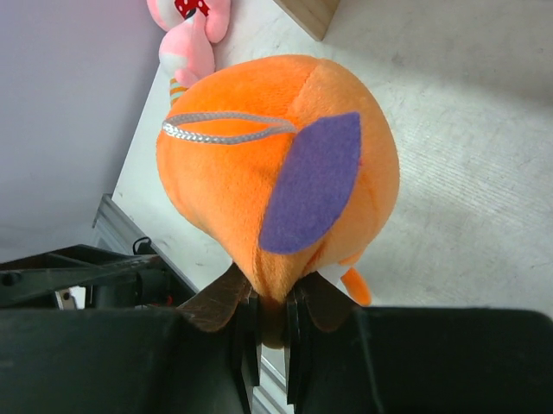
What distance is there between the point at (236, 165) and the point at (463, 157) (centimeters)? No need to be exact.
~34 cm.
What distance is there between the point at (300, 137) and the point at (246, 90) (centimeters)? No need to be exact.
~3 cm.
What distance is there between the point at (55, 58) and the point at (434, 235) (centimeters)? No need to be exact.
~66 cm.
how far away is the point at (463, 157) from the camera in this shot
(in centimeters) No need to be exact.
~36 cm.
What's the extra depth of the point at (150, 72) beyond the point at (434, 235) (centimeters)? No need to be exact.
~35 cm.
